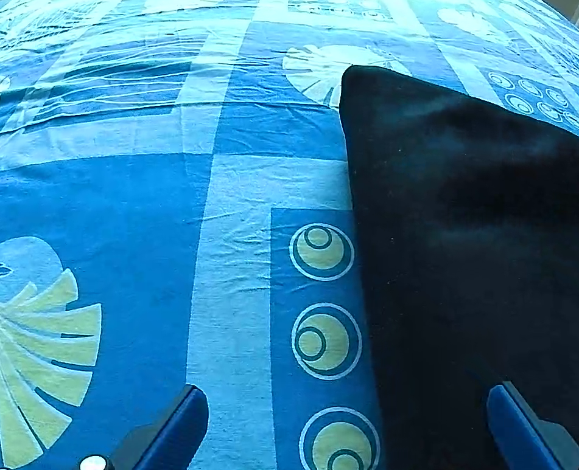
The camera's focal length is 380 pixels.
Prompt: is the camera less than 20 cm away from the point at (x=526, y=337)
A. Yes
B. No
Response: A

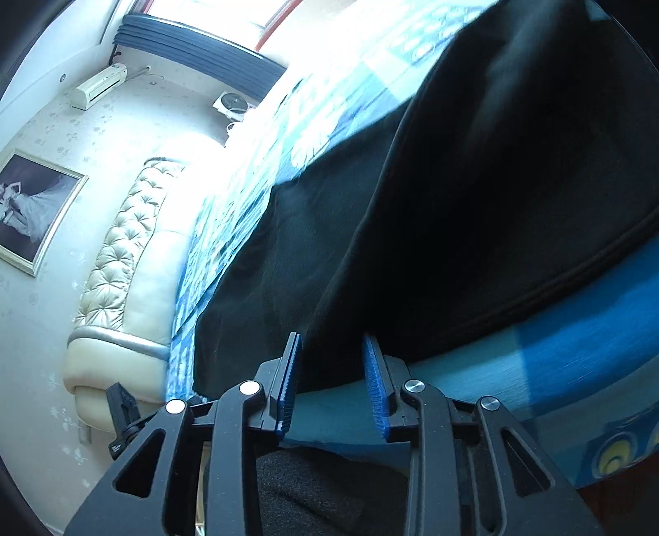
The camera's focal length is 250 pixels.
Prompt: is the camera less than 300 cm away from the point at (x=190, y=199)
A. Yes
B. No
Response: A

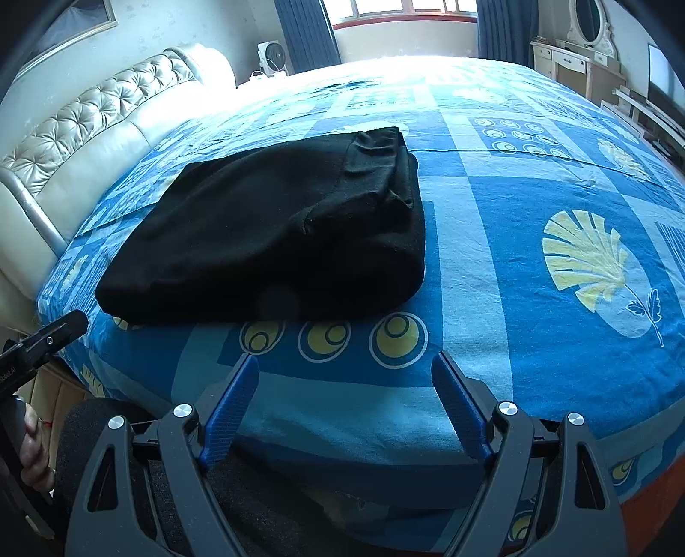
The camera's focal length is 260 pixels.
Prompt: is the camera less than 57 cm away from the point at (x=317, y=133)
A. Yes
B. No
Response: A

